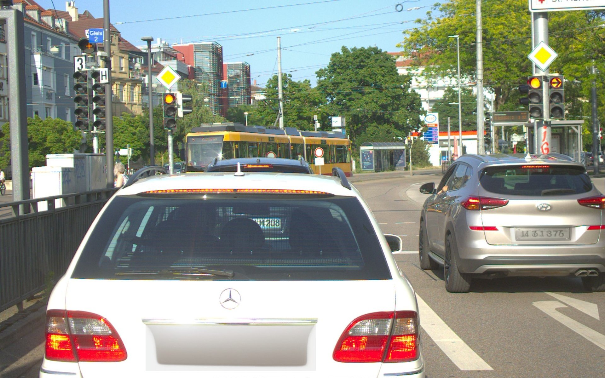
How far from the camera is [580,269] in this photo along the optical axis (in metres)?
11.9

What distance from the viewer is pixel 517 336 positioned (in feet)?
32.1

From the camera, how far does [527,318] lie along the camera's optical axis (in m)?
10.9

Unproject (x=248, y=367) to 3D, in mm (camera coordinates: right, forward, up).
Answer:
(-220, 4590, -771)

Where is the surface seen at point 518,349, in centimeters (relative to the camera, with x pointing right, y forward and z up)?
(181, 897, -136)

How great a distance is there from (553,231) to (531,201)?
409 mm

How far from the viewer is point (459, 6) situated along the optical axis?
7327 centimetres

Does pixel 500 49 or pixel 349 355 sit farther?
pixel 500 49

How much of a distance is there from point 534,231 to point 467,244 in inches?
29.7

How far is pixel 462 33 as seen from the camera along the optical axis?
6907 centimetres

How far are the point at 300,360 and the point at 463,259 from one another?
7891mm

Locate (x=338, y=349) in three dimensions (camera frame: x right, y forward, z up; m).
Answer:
(0.15, 4.42, -0.67)

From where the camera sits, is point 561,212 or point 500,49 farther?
point 500,49

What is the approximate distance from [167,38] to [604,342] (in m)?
16.5

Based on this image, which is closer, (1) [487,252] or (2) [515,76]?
(1) [487,252]

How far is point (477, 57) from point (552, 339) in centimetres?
6203

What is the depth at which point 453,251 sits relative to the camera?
42.6ft

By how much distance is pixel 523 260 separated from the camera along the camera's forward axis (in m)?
11.8

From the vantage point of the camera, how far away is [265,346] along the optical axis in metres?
4.49

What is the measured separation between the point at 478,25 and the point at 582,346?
61456mm

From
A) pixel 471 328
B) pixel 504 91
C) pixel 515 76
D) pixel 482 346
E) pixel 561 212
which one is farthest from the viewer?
pixel 504 91

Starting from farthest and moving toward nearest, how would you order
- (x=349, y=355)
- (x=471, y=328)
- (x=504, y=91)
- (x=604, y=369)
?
1. (x=504, y=91)
2. (x=471, y=328)
3. (x=604, y=369)
4. (x=349, y=355)

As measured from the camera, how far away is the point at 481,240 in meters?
11.9
